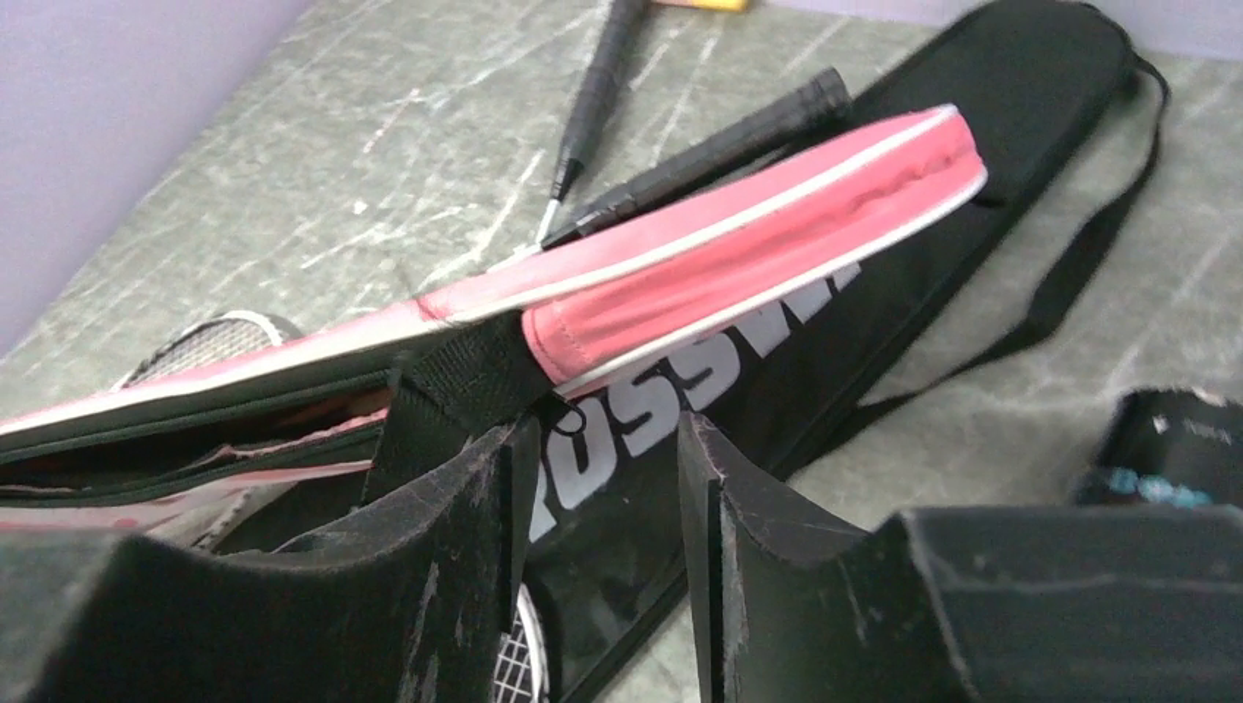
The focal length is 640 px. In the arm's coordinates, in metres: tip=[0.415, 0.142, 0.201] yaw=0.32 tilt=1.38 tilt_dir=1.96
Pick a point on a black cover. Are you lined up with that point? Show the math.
Black cover: pixel (1034, 65)
Spot straight below the gripper: (758, 563)
Gap right in the image ≈ 0.176 m
Gap up in the image ≈ 0.239 m
Image right, in the arm's axes = (cos(yaw), sin(yaw)) = (cos(0.32), sin(0.32)) = (0.949, 0.315)
Image up, in the arm's axes = (-sin(yaw), cos(yaw)) = (-0.315, 0.949)
Move = gap right × image right + gap up × image up = 0.176 × (0.949, 0.315) + 0.239 × (-0.315, 0.949) = (0.092, 0.282) m
New position = tip + move = (0.415, 0.142) + (0.092, 0.282) = (0.507, 0.424) m
Length of the move = √(0.092² + 0.282²) = 0.297 m
Lined up (within 0.02 m)? 0.297 ≥ 0.02, so no
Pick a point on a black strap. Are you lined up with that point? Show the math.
Black strap: pixel (1067, 277)
Spot straight below the gripper: (758, 563)
Gap right in the image ≈ 0.162 m
Gap up in the image ≈ 0.121 m
Image right, in the arm's axes = (cos(yaw), sin(yaw)) = (cos(0.32), sin(0.32)) = (0.949, 0.315)
Image up, in the arm's axes = (-sin(yaw), cos(yaw)) = (-0.315, 0.949)
Move = gap right × image right + gap up × image up = 0.162 × (0.949, 0.315) + 0.121 × (-0.315, 0.949) = (0.116, 0.166) m
New position = tip + move = (0.415, 0.142) + (0.116, 0.166) = (0.531, 0.308) m
Length of the move = √(0.116² + 0.166²) = 0.203 m
Lined up (within 0.02 m)? 0.203 ≥ 0.02, so no
